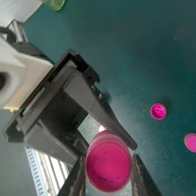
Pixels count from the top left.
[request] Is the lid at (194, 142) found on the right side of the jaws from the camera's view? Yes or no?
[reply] yes
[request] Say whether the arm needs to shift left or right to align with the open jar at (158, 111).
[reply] right
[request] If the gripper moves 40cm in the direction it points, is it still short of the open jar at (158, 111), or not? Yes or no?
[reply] no
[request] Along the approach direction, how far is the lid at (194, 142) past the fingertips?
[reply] around 137mm
